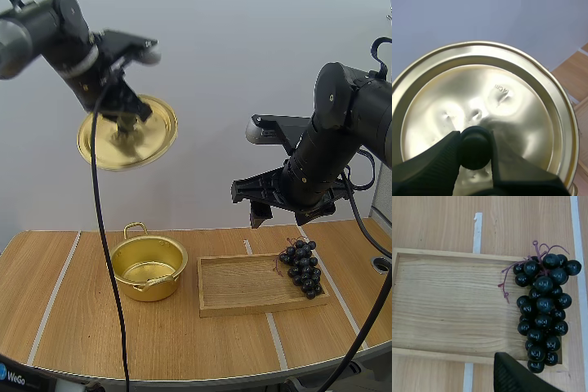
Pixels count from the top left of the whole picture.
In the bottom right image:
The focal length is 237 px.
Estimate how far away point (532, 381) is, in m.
0.081
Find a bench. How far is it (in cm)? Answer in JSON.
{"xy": [441, 210], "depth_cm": 41.3}
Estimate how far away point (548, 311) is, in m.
0.293
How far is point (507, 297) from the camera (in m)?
0.351
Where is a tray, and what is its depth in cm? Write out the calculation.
Location: (441, 301)
Endpoints: (449, 360), (458, 252)
Span in the image = √((458 - 449)² + (360 - 252)²) = 108 px
Real span ≈ 15.9 cm
Depth = focal length · real span / span in the image = 237 · 15.9 / 108 = 34.9 cm
